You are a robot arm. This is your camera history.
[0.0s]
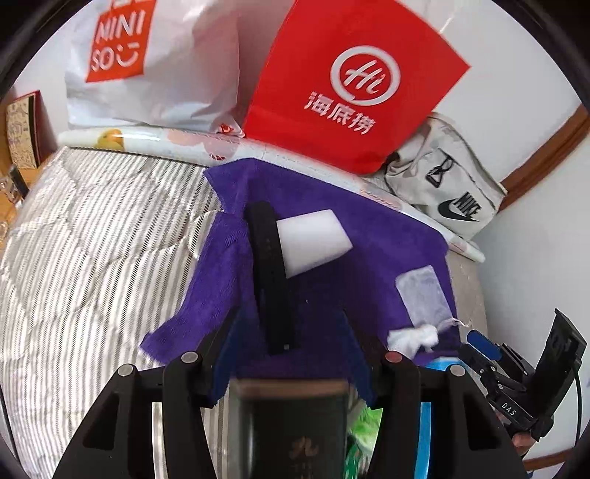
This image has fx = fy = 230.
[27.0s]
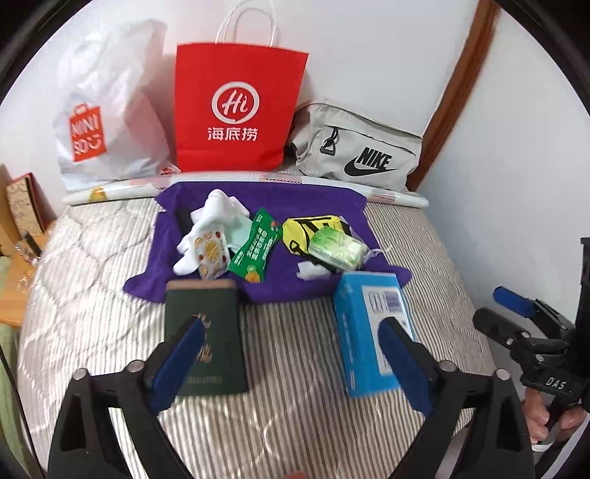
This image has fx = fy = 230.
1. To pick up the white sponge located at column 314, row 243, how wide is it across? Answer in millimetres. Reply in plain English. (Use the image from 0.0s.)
The white sponge located at column 314, row 243 is roughly 54 mm across.
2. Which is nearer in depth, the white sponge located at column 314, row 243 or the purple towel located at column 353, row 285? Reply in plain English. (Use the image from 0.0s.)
Out of the white sponge located at column 314, row 243 and the purple towel located at column 353, row 285, closest to the camera is the white sponge.
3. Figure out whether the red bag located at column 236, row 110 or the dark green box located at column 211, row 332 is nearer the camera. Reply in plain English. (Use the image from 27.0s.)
For the dark green box located at column 211, row 332 versus the red bag located at column 236, row 110, closer to the camera is the dark green box.
